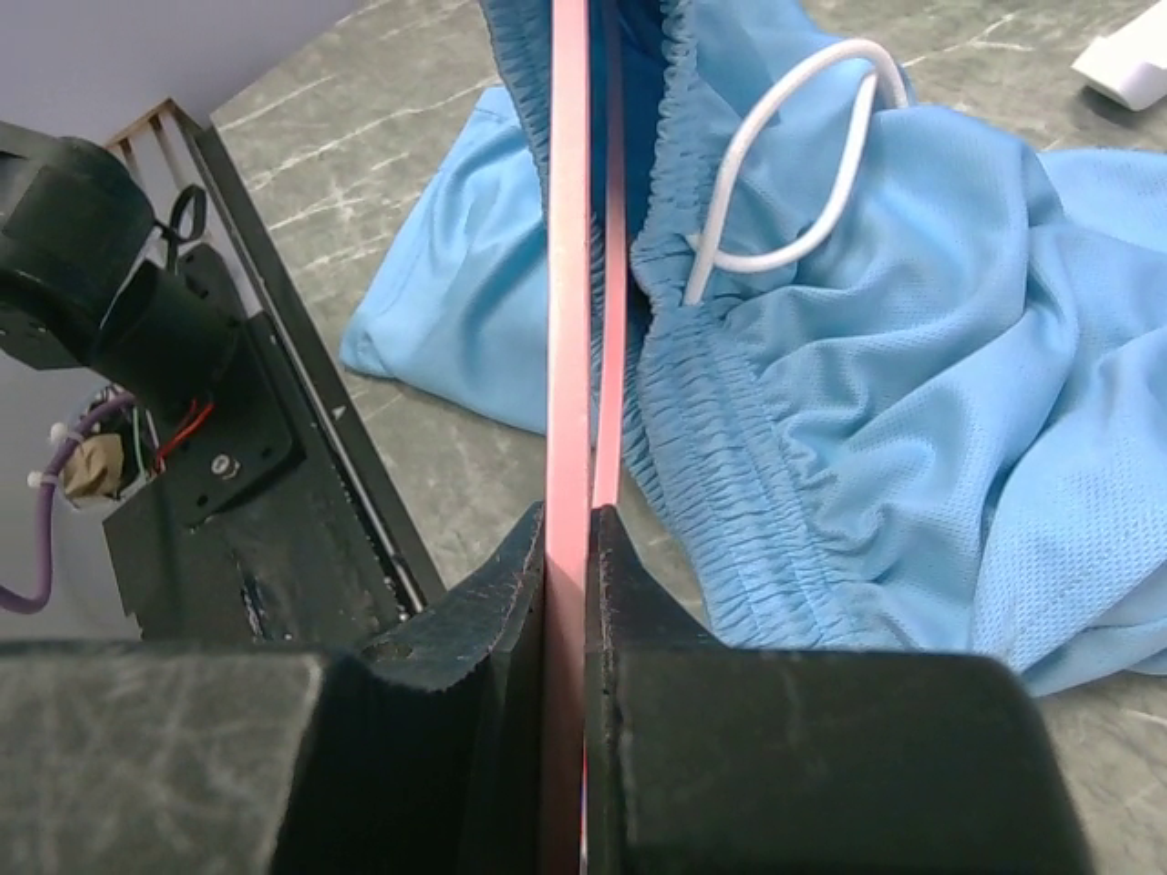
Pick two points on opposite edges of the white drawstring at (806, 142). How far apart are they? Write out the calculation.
True size ≈ 9.5 cm
Edges: (730, 271), (868, 41)
Size in the image = √((868 - 730)² + (271 - 41)²) = 268 px
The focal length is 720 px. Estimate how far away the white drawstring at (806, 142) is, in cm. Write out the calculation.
Distance from the camera = focal length × true size / size in the image = 720 × 9.5 / 268 = 25.5 cm
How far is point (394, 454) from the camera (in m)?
0.346
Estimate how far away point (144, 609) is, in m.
0.343
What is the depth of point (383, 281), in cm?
38.7
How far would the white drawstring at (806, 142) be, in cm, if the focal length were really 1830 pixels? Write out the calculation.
Distance from the camera = focal length × true size / size in the image = 1830 × 9.5 / 268 = 64.9 cm
